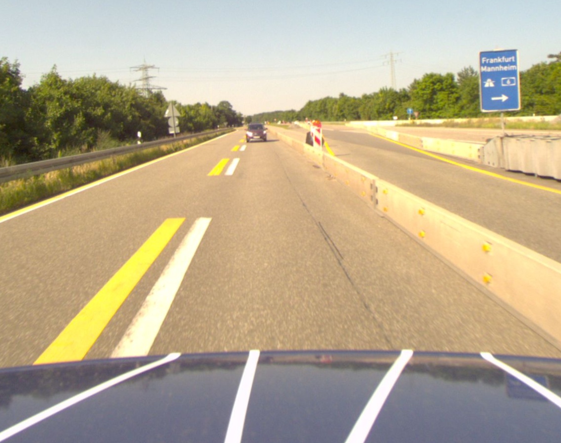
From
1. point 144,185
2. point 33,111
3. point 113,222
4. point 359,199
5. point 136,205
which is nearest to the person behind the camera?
point 113,222

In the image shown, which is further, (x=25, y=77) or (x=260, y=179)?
(x=25, y=77)

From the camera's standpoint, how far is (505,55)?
14450 millimetres

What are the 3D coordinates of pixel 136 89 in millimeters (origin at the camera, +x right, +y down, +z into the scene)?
(-12575, -11328, 36910)

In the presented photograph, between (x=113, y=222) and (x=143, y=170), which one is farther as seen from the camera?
(x=143, y=170)

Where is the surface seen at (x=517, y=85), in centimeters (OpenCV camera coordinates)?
(773, -448, 1469)

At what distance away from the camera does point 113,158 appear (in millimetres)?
16030

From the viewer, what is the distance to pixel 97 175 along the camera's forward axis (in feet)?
45.3

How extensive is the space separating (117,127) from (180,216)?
885 inches

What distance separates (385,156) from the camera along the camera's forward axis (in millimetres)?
18439

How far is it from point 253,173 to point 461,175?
5.98 metres

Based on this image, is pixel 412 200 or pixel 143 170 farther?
pixel 143 170

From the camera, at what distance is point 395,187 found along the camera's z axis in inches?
421

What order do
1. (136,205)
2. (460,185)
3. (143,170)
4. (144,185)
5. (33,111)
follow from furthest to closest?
(33,111), (143,170), (144,185), (460,185), (136,205)

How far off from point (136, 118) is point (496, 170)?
87.1 ft

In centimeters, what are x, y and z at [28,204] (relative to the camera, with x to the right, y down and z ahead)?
(-539, -38, 941)

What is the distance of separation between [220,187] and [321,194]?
2.81 m

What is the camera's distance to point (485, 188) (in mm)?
10272

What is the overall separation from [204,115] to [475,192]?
7028cm

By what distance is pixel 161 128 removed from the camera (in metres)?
41.0

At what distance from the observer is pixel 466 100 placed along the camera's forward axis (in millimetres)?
70916

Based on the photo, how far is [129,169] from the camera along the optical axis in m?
16.8

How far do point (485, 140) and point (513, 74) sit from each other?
8.94 metres
